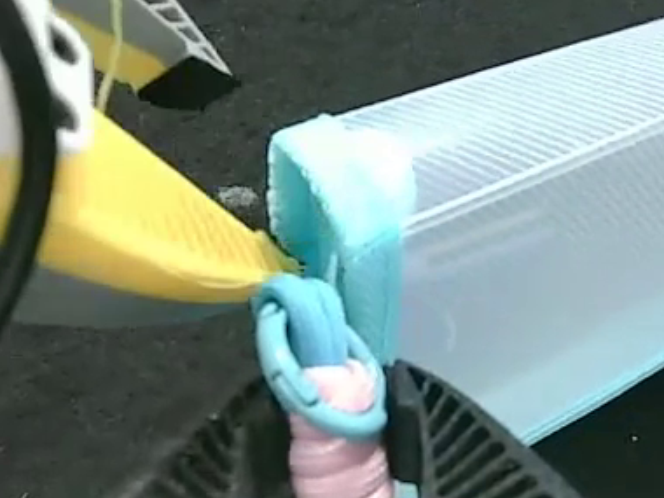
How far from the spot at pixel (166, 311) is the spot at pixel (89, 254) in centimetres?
2.1cm
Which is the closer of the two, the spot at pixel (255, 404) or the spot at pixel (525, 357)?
The spot at pixel (255, 404)
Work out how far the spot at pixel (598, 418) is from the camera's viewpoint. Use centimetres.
24.5cm
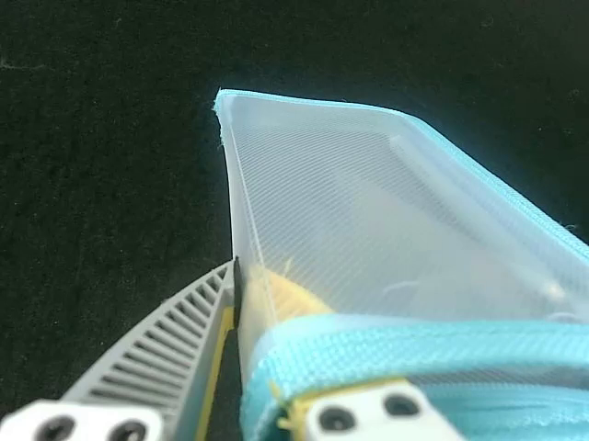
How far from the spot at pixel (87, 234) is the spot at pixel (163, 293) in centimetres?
5.7cm
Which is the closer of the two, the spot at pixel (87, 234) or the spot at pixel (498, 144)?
The spot at pixel (87, 234)
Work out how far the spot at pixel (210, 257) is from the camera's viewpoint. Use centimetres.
23.9cm
